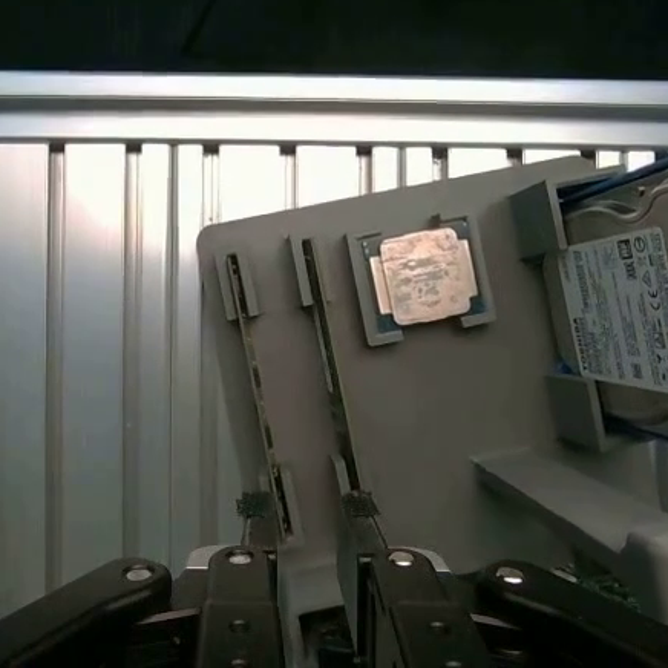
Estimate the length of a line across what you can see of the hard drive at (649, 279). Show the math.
Physical size ≈ 10.3 cm
Edge pixels: (649, 170), (649, 431)
Apparent size = 431 - 170 = 261 px
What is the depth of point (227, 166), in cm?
31.3
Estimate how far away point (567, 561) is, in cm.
30.5
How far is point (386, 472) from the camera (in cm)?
30.3
